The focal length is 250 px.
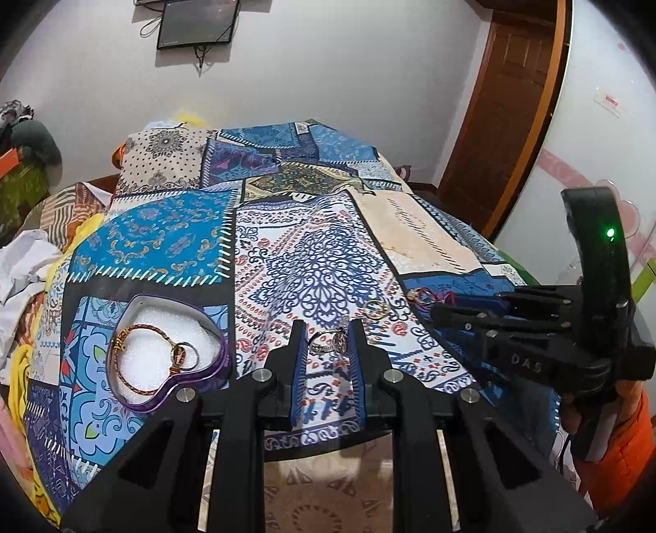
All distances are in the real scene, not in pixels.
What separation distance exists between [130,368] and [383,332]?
19.7 centimetres

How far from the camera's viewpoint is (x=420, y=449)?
4.7 centimetres

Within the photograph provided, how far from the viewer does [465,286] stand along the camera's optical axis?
0.801 ft

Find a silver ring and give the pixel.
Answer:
(328, 342)

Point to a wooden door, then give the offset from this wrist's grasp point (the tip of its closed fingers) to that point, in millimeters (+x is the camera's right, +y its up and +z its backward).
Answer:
[509,103], offset (1317, 1214, -1064)

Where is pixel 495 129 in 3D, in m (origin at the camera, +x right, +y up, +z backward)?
(1.243, 1.011, -1.379)

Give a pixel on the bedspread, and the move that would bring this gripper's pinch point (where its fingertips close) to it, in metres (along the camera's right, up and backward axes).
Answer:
(312, 254), offset (-0.016, 0.044, -0.114)

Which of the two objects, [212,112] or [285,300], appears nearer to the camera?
[285,300]

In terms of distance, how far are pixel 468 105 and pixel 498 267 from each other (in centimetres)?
208.0

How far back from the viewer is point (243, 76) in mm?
1028

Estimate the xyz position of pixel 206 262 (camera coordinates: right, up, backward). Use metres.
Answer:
(-0.135, 0.003, -0.256)

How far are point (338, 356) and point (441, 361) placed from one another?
7.3cm

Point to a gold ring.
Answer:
[375, 308]

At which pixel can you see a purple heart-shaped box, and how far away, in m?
(153, 355), 0.145 m

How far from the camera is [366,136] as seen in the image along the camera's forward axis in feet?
5.334

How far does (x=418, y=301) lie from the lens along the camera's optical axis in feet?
0.704

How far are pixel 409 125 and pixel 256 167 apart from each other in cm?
156.2

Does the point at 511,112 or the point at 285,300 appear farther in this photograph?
the point at 511,112

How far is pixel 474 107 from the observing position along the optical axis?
1520 millimetres

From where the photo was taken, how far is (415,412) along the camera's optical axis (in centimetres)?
6.1

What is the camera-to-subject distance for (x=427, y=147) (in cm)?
187.9

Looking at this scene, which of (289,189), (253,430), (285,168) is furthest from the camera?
(285,168)
